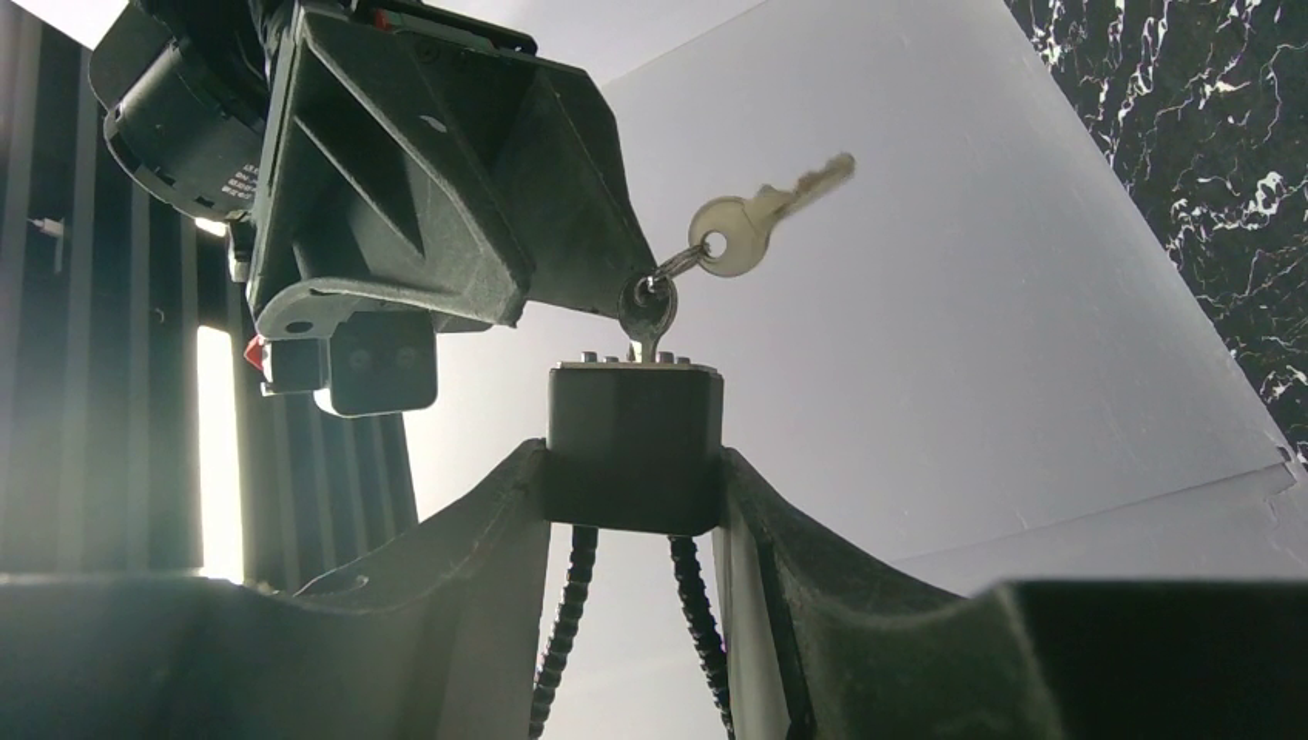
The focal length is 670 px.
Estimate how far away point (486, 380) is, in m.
0.988
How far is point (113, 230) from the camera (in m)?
2.021
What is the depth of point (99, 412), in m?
1.777
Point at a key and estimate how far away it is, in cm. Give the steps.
Position in the image: (647, 301)
Edge pixels: (647, 276), (647, 361)
Span in the image = 361 - 276 = 85 px
Real span: about 1.8 cm
Depth = focal length * real span / span in the image = 670 * 1.8 / 85 = 14.2 cm
